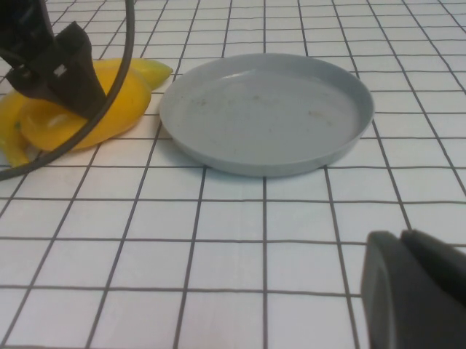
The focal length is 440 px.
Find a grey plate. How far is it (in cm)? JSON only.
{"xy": [266, 117], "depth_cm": 41.3}
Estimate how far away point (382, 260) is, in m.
0.101
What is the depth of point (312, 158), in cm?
34.2
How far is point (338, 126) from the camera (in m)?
0.403
